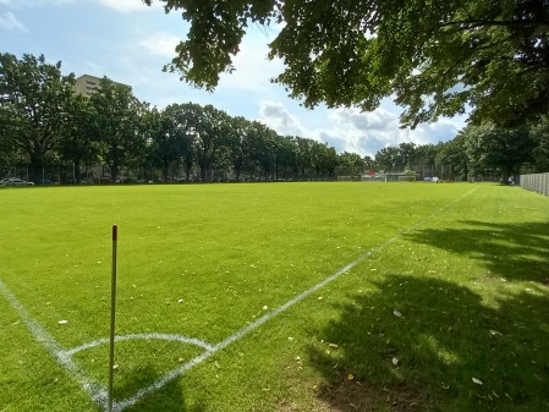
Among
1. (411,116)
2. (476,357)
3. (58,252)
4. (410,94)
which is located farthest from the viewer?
(411,116)

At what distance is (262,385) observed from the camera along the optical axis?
11.2 feet

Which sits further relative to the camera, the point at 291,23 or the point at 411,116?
the point at 411,116

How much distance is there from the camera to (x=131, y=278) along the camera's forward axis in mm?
6459

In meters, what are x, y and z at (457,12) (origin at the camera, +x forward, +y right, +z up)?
(11.94, 5.32, 5.65)

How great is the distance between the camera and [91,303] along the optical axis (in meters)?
5.23

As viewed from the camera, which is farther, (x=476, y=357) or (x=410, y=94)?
(x=410, y=94)

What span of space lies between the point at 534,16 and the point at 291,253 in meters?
12.1

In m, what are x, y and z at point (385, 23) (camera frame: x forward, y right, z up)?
(8.08, 2.21, 3.66)

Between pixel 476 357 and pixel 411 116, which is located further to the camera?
pixel 411 116

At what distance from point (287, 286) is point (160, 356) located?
109 inches

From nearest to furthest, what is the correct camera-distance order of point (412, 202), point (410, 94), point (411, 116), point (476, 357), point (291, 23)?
1. point (476, 357)
2. point (291, 23)
3. point (410, 94)
4. point (411, 116)
5. point (412, 202)

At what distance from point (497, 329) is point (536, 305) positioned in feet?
4.51

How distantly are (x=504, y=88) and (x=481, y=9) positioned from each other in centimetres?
247

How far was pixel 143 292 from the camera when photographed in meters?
5.74

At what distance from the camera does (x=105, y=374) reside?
3460 mm

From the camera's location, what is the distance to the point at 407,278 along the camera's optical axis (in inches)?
274

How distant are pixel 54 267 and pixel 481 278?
25.3 ft

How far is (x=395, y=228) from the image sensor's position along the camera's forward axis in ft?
41.7

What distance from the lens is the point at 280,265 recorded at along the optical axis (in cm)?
752

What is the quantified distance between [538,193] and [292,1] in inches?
1528

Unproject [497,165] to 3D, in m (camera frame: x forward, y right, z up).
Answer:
(66.01, 35.42, 6.46)

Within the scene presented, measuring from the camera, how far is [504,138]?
64763 millimetres
